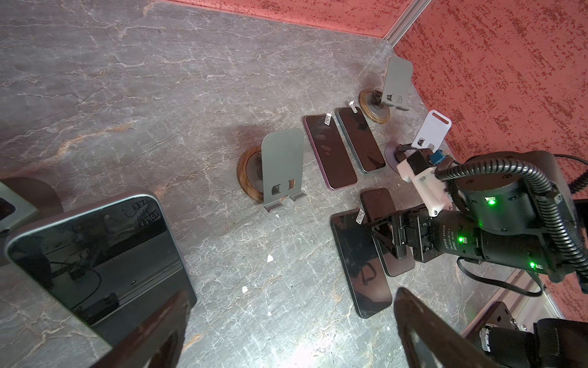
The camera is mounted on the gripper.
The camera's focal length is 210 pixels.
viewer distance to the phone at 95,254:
13.3 centimeters
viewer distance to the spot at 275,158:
27.2 centimeters
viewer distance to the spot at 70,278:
13.0 centimeters
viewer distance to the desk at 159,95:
31.7 centimeters
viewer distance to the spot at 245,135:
35.1 centimeters
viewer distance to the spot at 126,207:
13.2 centimeters
